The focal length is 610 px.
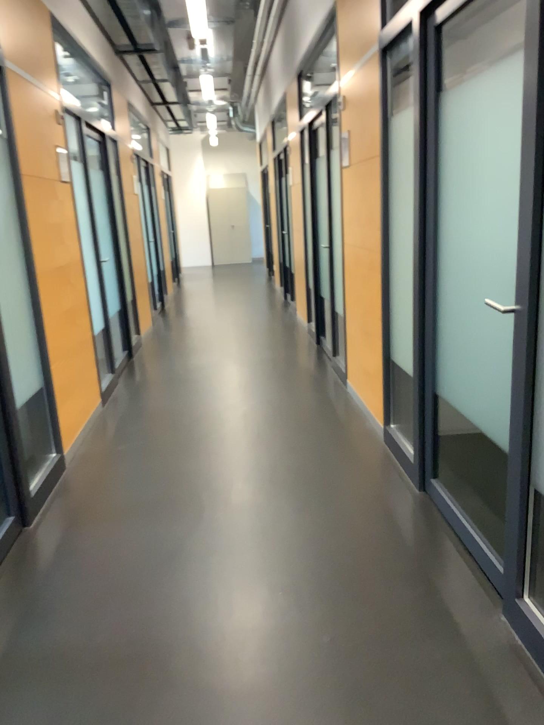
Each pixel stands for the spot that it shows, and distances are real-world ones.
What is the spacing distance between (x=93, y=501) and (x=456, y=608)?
176 centimetres

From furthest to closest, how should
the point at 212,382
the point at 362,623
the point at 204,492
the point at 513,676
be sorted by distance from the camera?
the point at 212,382 > the point at 204,492 > the point at 362,623 > the point at 513,676

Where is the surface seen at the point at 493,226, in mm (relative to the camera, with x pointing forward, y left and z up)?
(1929, -696, 424)

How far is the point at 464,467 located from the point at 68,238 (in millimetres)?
2683

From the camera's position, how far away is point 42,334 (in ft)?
10.3

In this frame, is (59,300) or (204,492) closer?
(204,492)

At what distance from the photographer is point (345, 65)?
11.2 ft

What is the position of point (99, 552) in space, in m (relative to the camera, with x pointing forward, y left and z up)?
(2.51, 0.72, -0.79)

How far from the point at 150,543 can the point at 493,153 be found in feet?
6.47

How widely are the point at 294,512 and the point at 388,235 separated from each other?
56.1 inches

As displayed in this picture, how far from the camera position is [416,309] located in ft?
9.12

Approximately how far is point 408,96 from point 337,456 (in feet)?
6.01

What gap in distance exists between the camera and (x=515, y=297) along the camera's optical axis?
169cm

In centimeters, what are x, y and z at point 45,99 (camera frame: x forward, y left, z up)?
(356, 133, 152)

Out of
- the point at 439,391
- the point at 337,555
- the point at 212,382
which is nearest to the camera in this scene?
the point at 337,555

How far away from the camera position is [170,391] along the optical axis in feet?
15.5

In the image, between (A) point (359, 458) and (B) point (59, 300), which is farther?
(B) point (59, 300)

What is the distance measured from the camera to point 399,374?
326 centimetres

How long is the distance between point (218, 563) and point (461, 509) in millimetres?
1042

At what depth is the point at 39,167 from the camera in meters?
3.47

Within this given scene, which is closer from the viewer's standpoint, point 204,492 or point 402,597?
point 402,597

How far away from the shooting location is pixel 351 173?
11.8ft

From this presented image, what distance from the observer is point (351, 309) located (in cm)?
387
